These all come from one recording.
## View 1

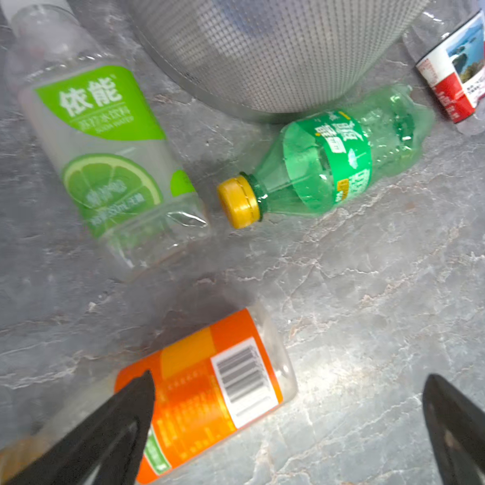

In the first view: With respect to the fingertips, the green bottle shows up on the right side of the frame.
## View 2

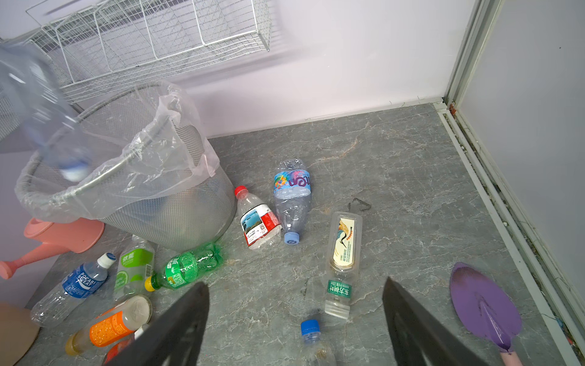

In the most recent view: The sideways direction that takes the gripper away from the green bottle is right.
